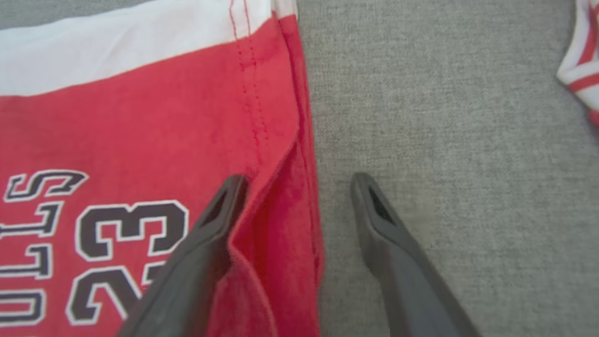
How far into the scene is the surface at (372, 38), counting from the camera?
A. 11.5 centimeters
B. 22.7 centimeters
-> A
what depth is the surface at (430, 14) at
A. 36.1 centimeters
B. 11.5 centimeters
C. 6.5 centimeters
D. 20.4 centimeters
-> B
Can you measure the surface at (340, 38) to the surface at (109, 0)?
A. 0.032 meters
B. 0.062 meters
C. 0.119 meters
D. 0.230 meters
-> C
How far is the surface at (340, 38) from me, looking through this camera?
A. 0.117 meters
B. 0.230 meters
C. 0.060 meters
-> A
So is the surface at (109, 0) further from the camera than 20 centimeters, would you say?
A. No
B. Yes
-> A
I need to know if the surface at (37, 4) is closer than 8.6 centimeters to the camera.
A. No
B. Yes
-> A
